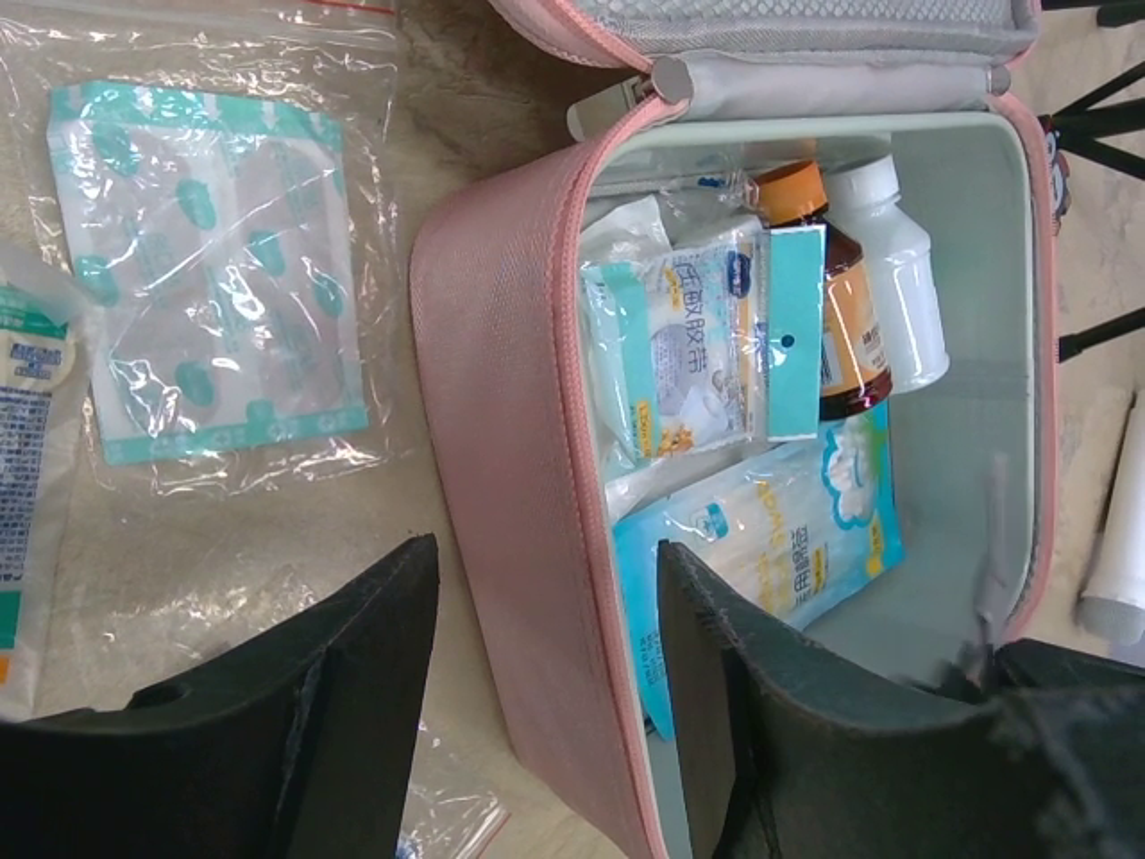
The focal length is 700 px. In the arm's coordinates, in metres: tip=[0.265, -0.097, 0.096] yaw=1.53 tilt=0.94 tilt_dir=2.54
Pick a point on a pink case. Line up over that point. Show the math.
Pink case: pixel (494, 255)
Spot straight below the gripper: (392, 495)
Error right in the picture ≈ 0.004 m
Error up in the picture ≈ 0.066 m
Picture right, in the arm's axes = (cos(yaw), sin(yaw)) = (cos(1.53), sin(1.53)) = (0.041, 0.999)
Picture up, in the arm's axes = (-sin(yaw), cos(yaw)) = (-0.999, 0.041)
Move = error right × picture right + error up × picture up = 0.004 × (0.041, 0.999) + 0.066 × (-0.999, 0.041) = (-0.066, 0.007) m
Goal = tip + move = (0.265, -0.097) + (-0.066, 0.007) = (0.199, -0.090) m
Distance to move = √((-0.066)² + 0.007²) = 0.066 m
Lined up before the move (within 0.02 m)? 0.066 ≥ 0.02, so no
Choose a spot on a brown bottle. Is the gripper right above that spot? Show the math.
Brown bottle: pixel (793, 197)
Spot straight below the gripper: (392, 495)
Error right in the picture ≈ 0.140 m
Error up in the picture ≈ 0.104 m
Picture right, in the arm's axes = (cos(yaw), sin(yaw)) = (cos(1.53), sin(1.53)) = (0.041, 0.999)
Picture up, in the arm's axes = (-sin(yaw), cos(yaw)) = (-0.999, 0.041)
Move = error right × picture right + error up × picture up = 0.140 × (0.041, 0.999) + 0.104 × (-0.999, 0.041) = (-0.098, 0.144) m
Goal = tip + move = (0.265, -0.097) + (-0.098, 0.144) = (0.167, 0.047) m
Distance to move = √((-0.098)² + 0.144²) = 0.174 m
Lined up (within 0.02 m)? 0.174 ≥ 0.02, so no
